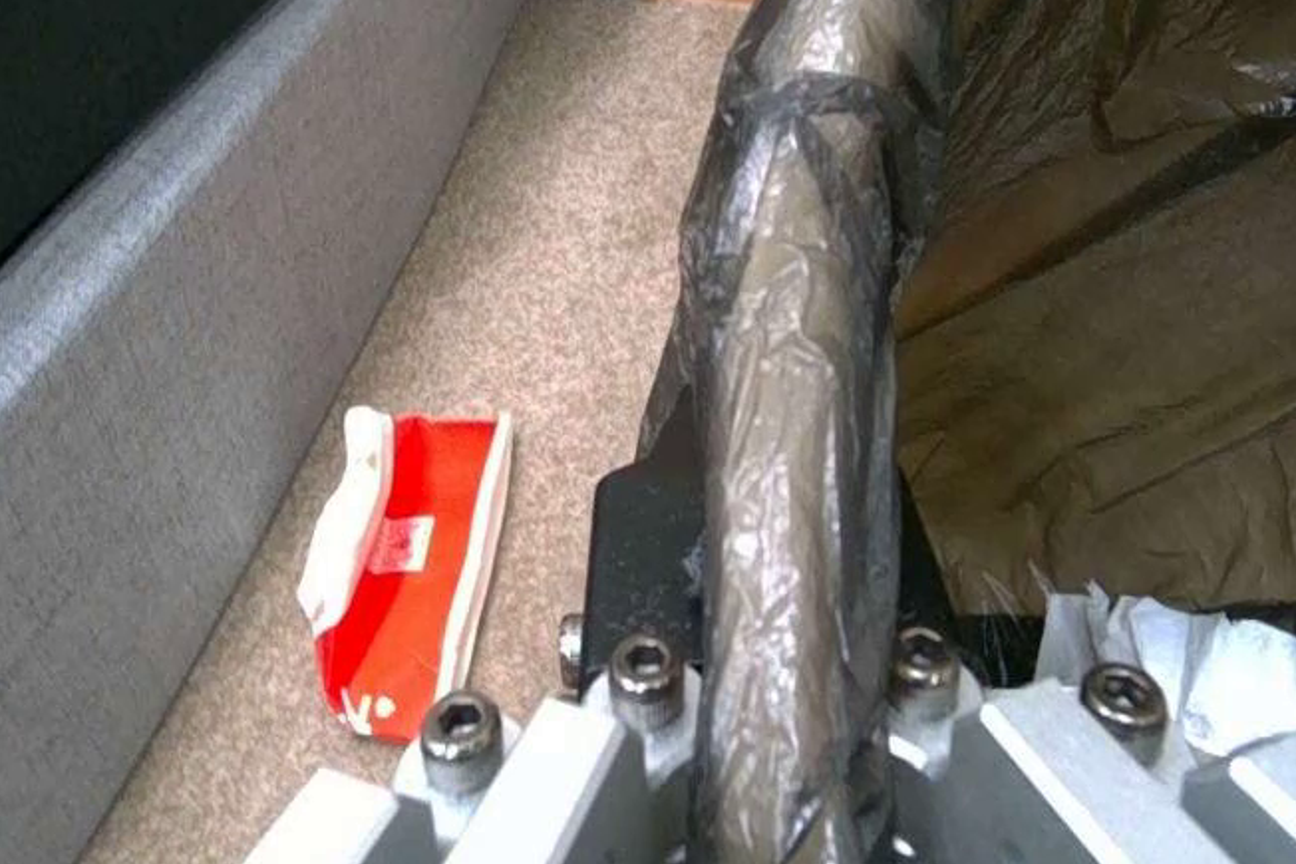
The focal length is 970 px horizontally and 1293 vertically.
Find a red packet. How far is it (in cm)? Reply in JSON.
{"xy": [398, 567], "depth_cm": 54.2}
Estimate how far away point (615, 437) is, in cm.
59.9
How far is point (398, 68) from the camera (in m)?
0.65
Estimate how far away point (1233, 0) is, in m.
0.20
